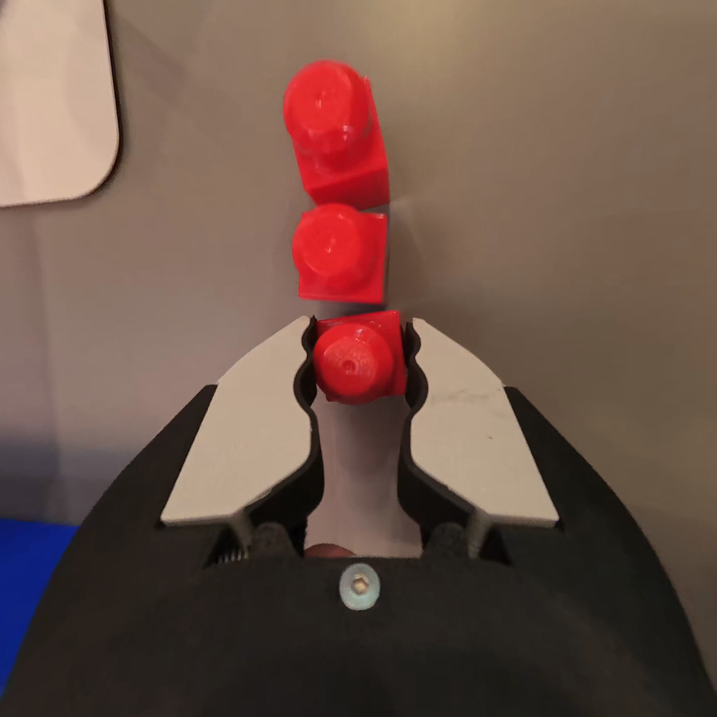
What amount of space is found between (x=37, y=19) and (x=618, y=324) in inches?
11.97

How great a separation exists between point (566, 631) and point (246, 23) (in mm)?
229

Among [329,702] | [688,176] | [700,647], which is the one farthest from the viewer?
[700,647]

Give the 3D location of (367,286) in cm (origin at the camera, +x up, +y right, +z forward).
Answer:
(2.5, 0.3, 11.7)

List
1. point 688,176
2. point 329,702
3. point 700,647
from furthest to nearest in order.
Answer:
1. point 700,647
2. point 688,176
3. point 329,702

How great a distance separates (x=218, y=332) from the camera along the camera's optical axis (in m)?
0.171

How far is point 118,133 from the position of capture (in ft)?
0.532

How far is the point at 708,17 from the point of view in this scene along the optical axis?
130 mm

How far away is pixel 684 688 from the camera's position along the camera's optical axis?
44 mm

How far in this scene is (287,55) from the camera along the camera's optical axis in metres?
0.151

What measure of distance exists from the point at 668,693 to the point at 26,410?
0.863 feet

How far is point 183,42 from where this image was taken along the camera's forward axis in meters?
0.155

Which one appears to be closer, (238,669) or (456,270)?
(238,669)

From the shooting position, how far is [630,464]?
0.509ft

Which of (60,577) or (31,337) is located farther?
(31,337)

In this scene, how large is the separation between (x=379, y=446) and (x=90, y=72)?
0.225 metres

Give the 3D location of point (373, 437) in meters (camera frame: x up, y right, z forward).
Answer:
(-0.038, 0.008, 0.168)

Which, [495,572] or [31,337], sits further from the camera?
[31,337]

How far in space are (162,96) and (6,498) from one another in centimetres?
23.1

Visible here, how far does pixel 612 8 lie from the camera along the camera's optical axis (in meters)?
0.133

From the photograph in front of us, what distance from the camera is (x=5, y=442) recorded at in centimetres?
19.2

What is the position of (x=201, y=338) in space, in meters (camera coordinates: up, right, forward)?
(0.011, -0.079, 0.172)
